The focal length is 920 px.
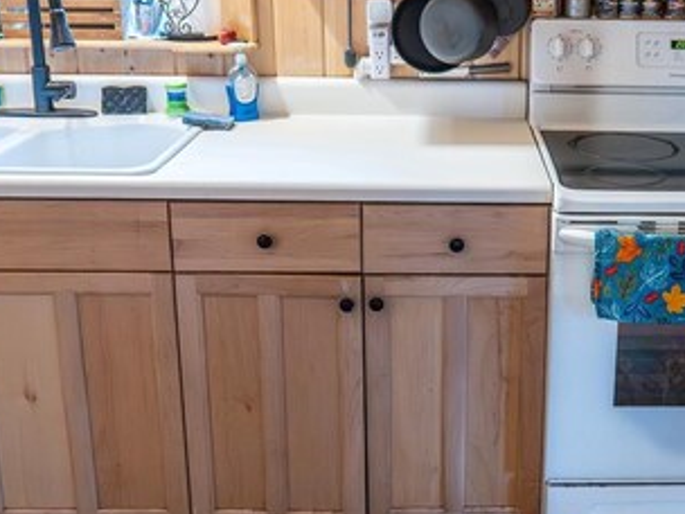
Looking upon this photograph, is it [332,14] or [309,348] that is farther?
[332,14]

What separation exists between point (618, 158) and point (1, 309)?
1311 millimetres

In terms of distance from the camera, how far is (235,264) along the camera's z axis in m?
1.82

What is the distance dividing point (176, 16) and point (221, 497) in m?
1.17

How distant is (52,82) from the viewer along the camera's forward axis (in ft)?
7.29

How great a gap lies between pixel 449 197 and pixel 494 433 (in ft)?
1.72

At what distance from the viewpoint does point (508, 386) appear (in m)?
1.89

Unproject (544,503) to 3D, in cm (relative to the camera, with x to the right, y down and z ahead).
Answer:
(42, 51, 195)

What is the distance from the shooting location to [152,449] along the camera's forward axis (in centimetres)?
198

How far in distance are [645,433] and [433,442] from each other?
0.42 m

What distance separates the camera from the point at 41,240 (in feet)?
5.95

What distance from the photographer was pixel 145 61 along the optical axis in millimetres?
2286

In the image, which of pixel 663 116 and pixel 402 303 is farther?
pixel 663 116

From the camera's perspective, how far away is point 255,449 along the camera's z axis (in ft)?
6.48

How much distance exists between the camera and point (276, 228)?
1791mm

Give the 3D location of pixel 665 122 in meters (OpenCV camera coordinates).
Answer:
(0.79, -0.33, 2.20)

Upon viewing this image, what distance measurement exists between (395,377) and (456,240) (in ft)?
1.05

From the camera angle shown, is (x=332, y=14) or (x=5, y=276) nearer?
(x=5, y=276)

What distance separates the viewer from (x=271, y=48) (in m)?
2.27

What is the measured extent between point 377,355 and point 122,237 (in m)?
0.55

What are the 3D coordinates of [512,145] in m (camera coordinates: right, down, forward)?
(0.38, -0.25, 2.01)
